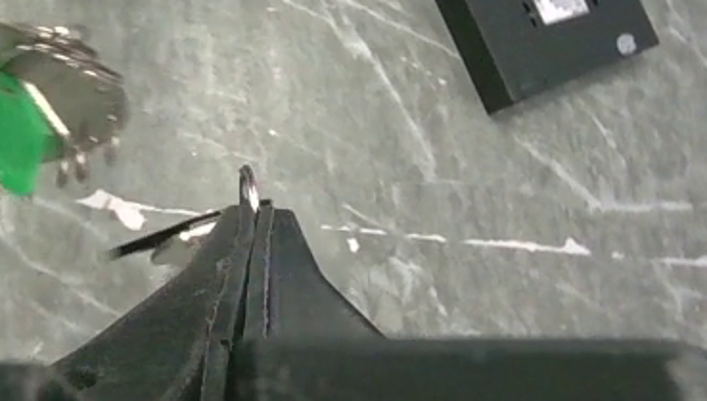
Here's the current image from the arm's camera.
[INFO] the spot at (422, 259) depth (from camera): 48.8 cm
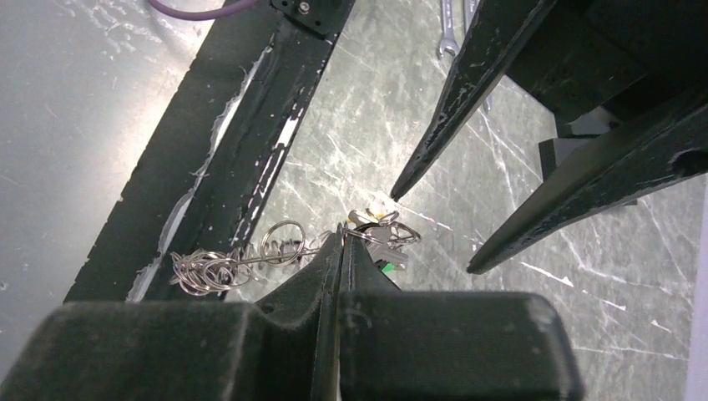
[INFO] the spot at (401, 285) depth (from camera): 41.1 cm
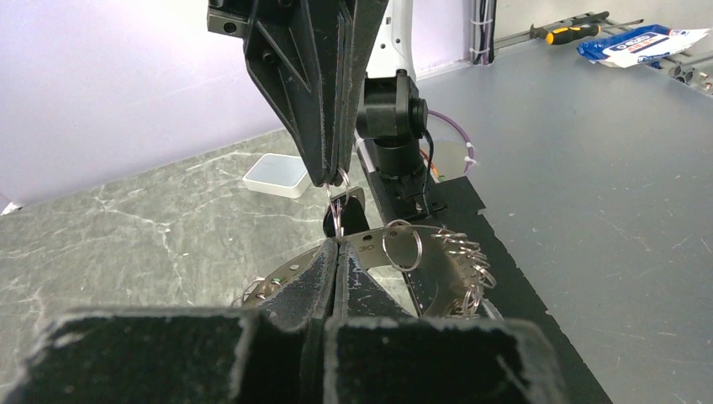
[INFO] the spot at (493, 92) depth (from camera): 63.8 cm
